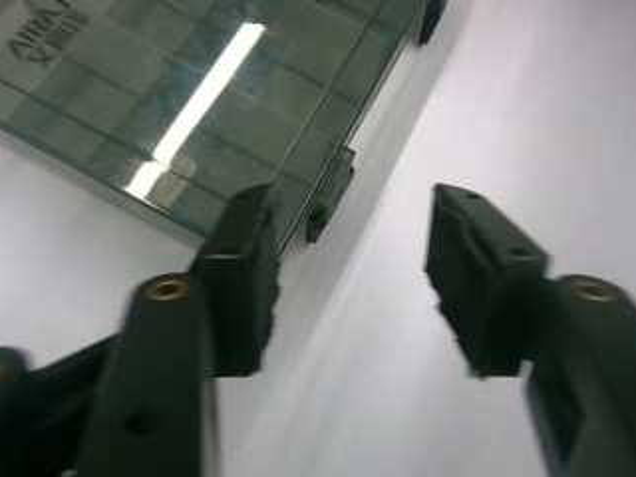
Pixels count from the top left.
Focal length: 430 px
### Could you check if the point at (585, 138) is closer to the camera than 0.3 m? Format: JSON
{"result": true}

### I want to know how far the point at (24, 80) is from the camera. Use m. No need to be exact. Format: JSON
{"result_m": 0.14}

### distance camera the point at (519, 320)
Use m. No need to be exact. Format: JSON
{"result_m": 0.08}

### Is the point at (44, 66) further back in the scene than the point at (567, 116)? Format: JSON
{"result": false}

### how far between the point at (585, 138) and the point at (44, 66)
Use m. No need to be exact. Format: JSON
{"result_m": 0.24}

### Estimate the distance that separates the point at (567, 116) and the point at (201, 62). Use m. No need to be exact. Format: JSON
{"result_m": 0.18}

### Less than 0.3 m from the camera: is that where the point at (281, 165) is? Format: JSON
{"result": true}

